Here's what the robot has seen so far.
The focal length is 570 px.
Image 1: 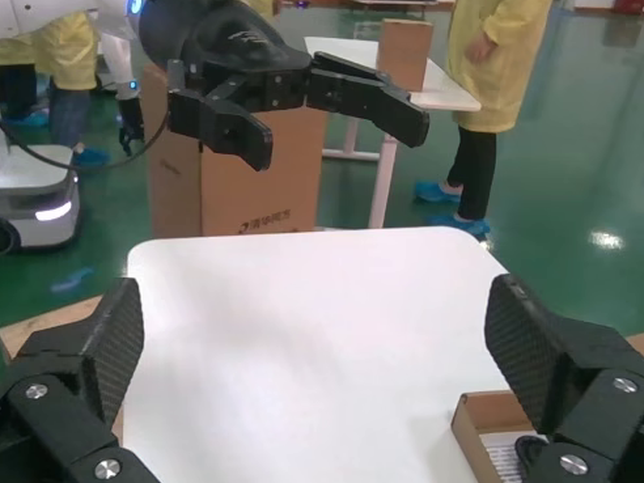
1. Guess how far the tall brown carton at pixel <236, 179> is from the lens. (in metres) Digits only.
1.48
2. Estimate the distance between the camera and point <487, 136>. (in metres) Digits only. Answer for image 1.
2.40
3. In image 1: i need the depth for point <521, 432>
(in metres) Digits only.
0.62
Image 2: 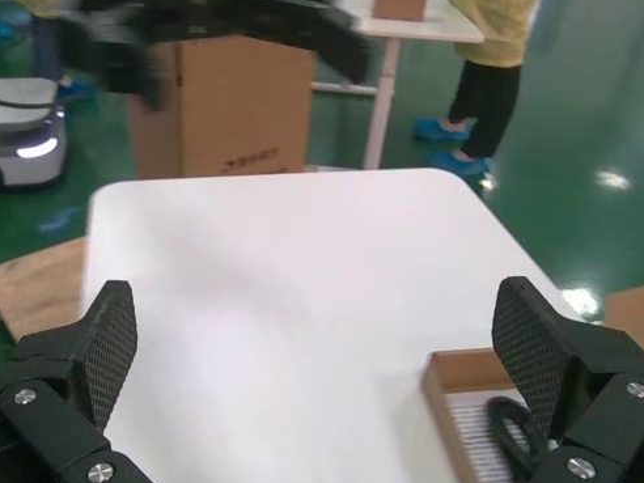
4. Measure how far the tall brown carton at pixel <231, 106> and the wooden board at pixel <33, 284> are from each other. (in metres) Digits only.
0.76
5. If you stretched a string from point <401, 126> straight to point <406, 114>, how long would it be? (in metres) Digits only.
0.14
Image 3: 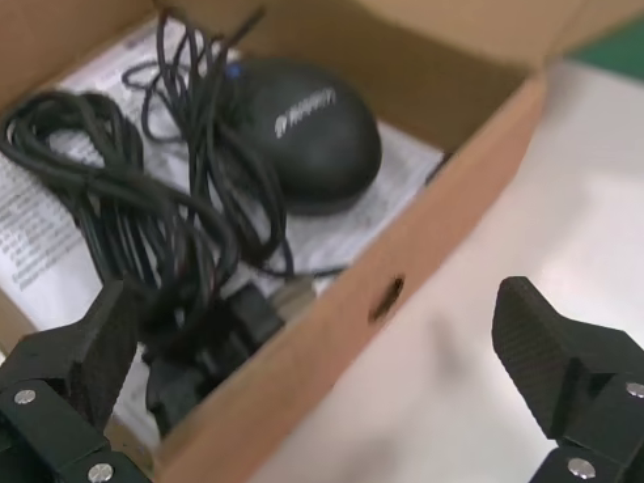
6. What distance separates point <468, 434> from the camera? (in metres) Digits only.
0.19
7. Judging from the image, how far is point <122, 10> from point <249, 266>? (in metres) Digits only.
0.18
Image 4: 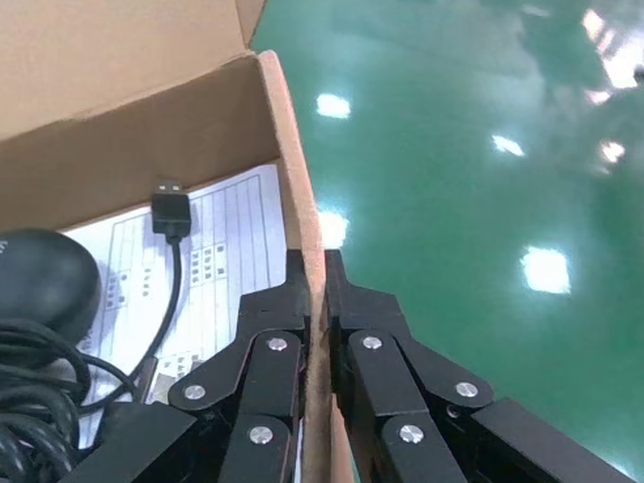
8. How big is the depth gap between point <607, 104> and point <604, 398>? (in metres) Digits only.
0.99
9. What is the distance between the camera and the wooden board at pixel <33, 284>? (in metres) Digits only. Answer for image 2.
1.55
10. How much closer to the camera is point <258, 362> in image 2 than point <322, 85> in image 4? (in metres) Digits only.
1.53
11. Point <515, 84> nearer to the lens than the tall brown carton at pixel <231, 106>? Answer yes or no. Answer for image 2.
No.
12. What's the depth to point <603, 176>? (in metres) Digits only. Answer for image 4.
2.06
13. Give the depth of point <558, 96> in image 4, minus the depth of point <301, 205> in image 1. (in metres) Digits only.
0.73
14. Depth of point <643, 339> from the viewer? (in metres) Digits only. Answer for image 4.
1.58
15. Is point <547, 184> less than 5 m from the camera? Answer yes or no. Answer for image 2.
Yes.
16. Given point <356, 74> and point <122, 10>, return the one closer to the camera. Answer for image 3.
point <356, 74>
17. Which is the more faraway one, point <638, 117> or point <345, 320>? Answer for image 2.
point <638, 117>
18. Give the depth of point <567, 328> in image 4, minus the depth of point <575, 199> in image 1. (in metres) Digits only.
-1.46
